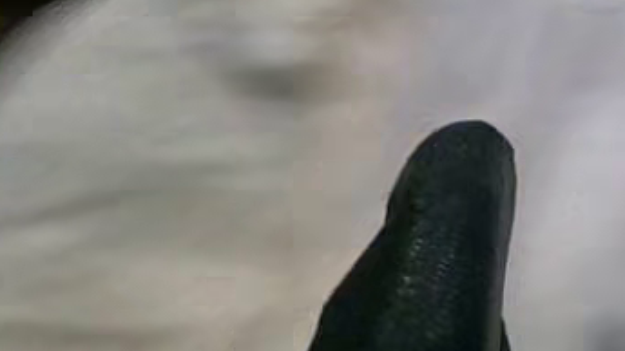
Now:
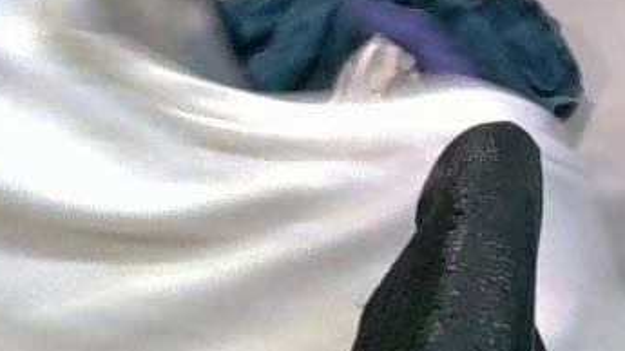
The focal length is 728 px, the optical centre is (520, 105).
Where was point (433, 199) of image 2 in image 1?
on the gripper
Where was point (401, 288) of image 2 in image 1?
on the gripper
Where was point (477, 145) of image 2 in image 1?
on the gripper
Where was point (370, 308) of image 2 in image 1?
on the gripper
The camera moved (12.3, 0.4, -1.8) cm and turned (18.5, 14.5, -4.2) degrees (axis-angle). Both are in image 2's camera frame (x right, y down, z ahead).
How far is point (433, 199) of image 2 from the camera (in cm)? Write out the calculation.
Match in image 1: it moves with the camera, so can't triangulate
Depth by eye ≈ 7.8 cm
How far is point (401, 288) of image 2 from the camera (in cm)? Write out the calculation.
Match in image 1: it moves with the camera, so can't triangulate
Depth by eye ≈ 6.5 cm
